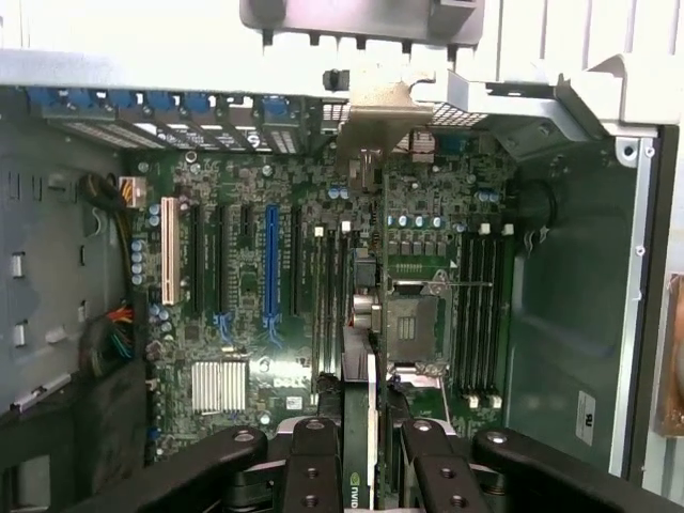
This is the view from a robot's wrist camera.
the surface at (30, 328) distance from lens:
24 cm.
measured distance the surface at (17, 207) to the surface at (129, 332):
13 cm.
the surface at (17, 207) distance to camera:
23 cm.
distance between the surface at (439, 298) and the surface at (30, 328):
29 cm.
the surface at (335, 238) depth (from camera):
35 cm.
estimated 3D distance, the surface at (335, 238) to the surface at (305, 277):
4 cm.
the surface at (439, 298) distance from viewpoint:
36 cm.
